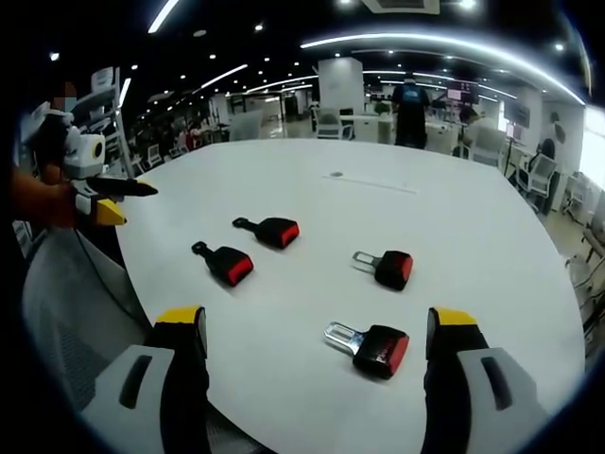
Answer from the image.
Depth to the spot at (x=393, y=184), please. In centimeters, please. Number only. 53.1
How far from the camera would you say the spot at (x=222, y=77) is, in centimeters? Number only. 436.2
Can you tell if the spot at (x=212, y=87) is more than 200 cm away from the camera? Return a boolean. True
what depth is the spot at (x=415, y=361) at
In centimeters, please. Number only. 15.3
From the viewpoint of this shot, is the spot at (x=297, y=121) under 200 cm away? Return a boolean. False
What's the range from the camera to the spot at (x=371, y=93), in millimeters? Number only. 4449
